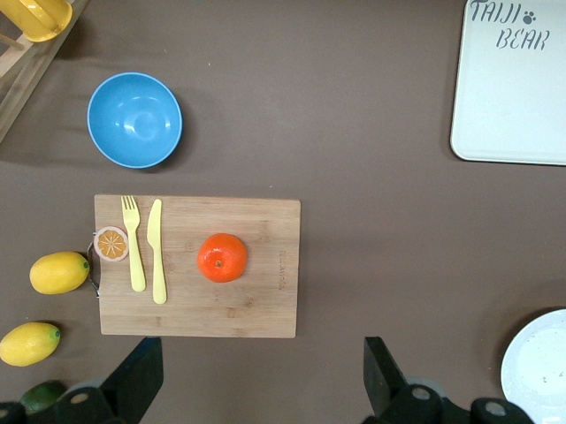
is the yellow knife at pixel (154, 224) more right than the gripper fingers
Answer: no
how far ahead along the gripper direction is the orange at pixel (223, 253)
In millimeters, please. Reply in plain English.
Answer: The axial distance from the jaws to the orange at pixel (223, 253) is 339 mm.
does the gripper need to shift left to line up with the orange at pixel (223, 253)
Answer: yes
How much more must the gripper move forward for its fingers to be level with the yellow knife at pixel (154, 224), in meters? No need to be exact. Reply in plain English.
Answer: The forward offset of the yellow knife at pixel (154, 224) from the gripper's fingertips along the approach axis is 0.39 m.
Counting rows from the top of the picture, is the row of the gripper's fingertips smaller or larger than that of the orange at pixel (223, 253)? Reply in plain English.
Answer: The row number is larger for the gripper's fingertips.
